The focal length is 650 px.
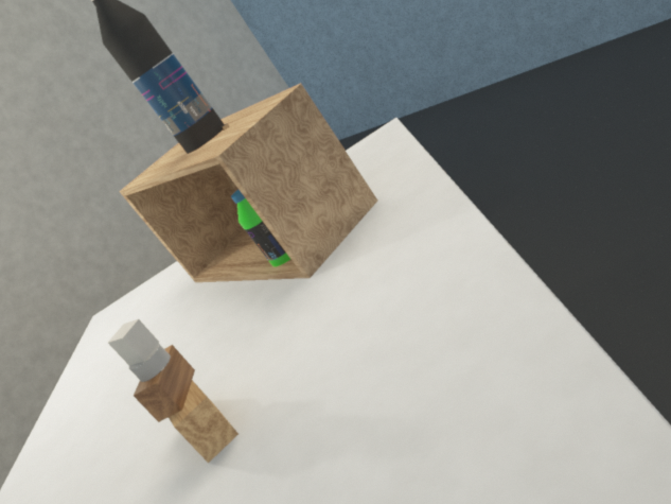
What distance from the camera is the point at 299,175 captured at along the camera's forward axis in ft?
3.491

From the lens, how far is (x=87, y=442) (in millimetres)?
1049

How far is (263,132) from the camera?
1.025 m

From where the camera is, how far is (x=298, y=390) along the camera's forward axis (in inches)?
31.90

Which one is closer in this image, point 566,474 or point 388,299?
point 566,474

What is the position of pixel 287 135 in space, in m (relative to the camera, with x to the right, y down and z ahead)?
(-0.078, -0.190, 1.054)

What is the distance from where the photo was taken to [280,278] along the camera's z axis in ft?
3.721

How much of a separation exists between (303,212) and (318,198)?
0.040 metres

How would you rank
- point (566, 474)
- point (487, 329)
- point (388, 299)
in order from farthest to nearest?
point (388, 299)
point (487, 329)
point (566, 474)

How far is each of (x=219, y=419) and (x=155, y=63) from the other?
62.6 centimetres

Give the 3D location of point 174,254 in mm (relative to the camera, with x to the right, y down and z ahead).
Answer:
(-338, 4, 1356)

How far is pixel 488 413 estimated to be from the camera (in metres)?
0.595

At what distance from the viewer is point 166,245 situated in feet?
4.419

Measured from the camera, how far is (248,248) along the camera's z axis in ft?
4.372

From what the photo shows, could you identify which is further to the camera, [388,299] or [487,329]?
[388,299]

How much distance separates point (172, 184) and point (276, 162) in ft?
1.342

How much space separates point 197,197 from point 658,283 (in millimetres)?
1374

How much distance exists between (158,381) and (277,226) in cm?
34.1

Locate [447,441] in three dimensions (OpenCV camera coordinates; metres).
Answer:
(0.102, 0.172, 0.595)

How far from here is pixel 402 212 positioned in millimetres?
1065

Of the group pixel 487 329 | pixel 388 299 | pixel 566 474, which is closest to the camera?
pixel 566 474

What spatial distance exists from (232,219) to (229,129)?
357mm
